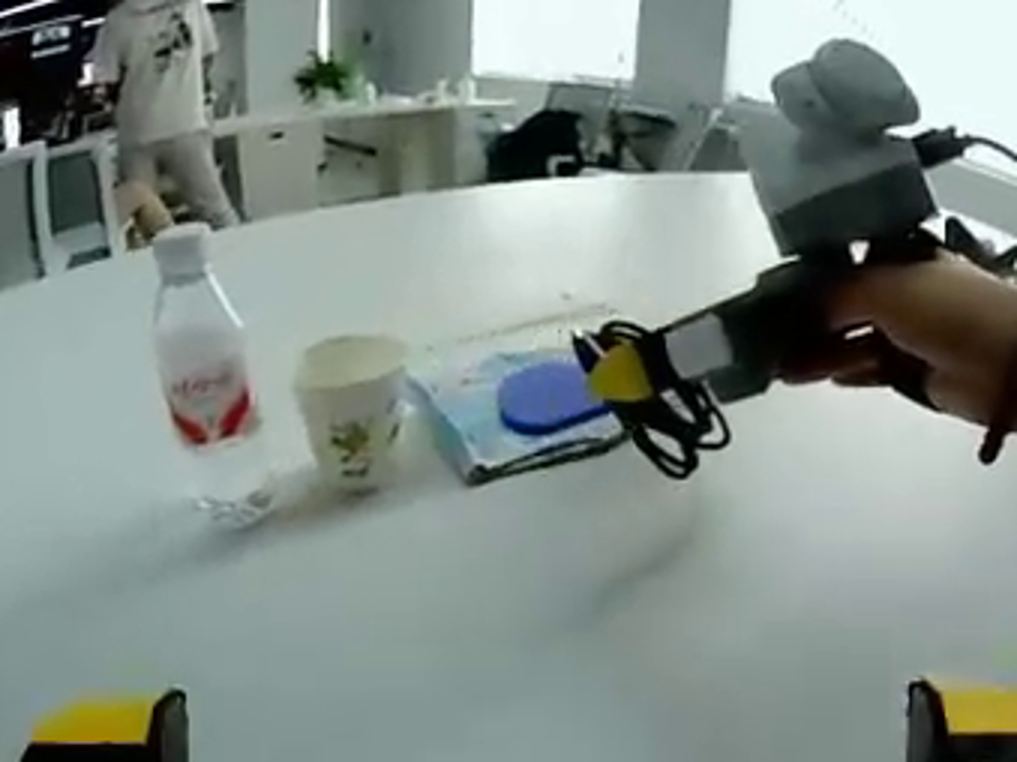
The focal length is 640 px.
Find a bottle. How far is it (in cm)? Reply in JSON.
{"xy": [196, 322], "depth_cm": 28.8}
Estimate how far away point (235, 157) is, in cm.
262.9
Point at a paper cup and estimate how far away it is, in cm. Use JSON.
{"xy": [355, 403], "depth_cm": 34.5}
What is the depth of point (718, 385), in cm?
24.8
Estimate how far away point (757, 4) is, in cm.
232.2
